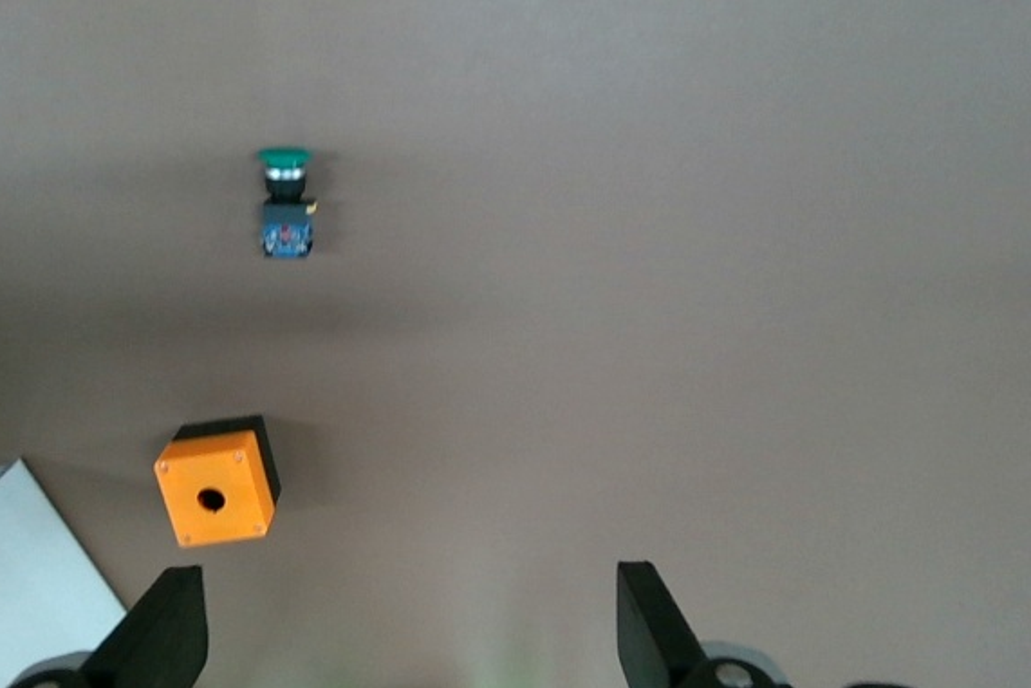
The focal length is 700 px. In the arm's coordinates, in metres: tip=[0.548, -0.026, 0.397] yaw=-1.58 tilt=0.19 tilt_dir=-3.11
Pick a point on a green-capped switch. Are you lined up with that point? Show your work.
Green-capped switch: at (287, 206)
Spot straight below the gripper: (433, 238)
Offset right in the picture: about -0.106 m
Offset up in the picture: about 0.029 m
Picture right, in the arm's axes = (cos(yaw), sin(yaw)) = (cos(-1.58), sin(-1.58)) = (-0.009, -1.000)
Picture up, in the arm's axes = (-sin(yaw), cos(yaw)) = (1.000, -0.009)
Move = offset right * picture right + offset up * picture up = -0.106 * (-0.009, -1.000) + 0.029 * (1.000, -0.009) = (0.030, 0.106) m
Goal = tip + move = (0.548, -0.026) + (0.030, 0.106) = (0.578, 0.080) m
Distance to move = sqrt(0.030^2 + 0.106^2) = 0.110 m
Lined up (within 0.02 m)? 0.110 >= 0.02, so no
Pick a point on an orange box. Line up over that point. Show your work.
Orange box: at (215, 490)
Spot straight below the gripper: (433, 238)
Offset right in the picture: about -0.178 m
Offset up in the picture: about -0.195 m
Picture right, in the arm's axes = (cos(yaw), sin(yaw)) = (cos(-1.58), sin(-1.58)) = (-0.009, -1.000)
Picture up, in the arm's axes = (-sin(yaw), cos(yaw)) = (1.000, -0.009)
Move = offset right * picture right + offset up * picture up = -0.178 * (-0.009, -1.000) + (-0.195) * (1.000, -0.009) = (-0.193, 0.180) m
Goal = tip + move = (0.548, -0.026) + (-0.193, 0.180) = (0.355, 0.154) m
Distance to move = sqrt((-0.193)^2 + 0.180^2) = 0.264 m
Already lined up (within 0.02 m)? 0.264 >= 0.02, so no
